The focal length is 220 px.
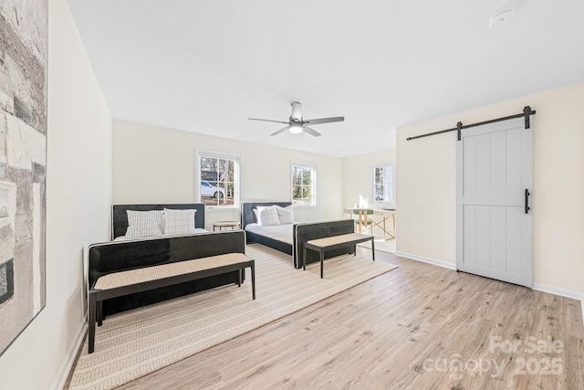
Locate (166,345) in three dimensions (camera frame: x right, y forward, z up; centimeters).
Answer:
(-96, 168, -115)

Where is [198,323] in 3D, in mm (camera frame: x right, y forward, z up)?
(-829, 1948, -1141)

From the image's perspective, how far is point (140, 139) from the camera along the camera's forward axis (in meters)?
4.07

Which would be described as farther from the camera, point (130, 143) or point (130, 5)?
point (130, 143)

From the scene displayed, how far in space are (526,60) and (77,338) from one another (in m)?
4.57

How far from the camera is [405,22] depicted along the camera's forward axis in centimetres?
167

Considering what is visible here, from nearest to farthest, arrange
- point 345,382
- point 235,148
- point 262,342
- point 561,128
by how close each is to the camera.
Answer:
point 345,382 → point 262,342 → point 561,128 → point 235,148

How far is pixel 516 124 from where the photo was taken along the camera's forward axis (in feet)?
9.38

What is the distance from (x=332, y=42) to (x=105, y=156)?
10.8 ft

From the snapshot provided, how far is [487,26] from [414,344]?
8.32ft

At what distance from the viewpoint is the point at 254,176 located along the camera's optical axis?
5520mm

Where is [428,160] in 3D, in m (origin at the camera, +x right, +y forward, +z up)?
(2.33, 3.76, 0.59)

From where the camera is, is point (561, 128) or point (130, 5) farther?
point (561, 128)

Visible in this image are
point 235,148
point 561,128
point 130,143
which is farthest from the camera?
point 235,148

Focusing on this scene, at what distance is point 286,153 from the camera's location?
614 cm

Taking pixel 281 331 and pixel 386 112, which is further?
pixel 386 112

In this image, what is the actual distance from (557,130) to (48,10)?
186 inches

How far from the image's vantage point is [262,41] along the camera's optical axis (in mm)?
1888

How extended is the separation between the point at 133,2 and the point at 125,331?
2505 mm

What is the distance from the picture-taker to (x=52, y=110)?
4.11 feet

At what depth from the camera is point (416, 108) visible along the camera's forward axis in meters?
3.28

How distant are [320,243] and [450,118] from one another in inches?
113

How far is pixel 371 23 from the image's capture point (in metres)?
1.69
